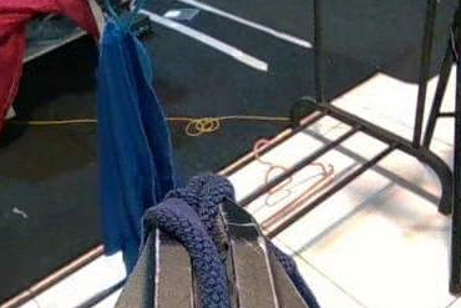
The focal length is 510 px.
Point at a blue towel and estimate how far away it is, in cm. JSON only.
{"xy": [132, 146], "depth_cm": 73.5}
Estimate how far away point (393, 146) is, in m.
1.215
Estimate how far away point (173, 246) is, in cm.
8.5
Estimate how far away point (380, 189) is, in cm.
127.4
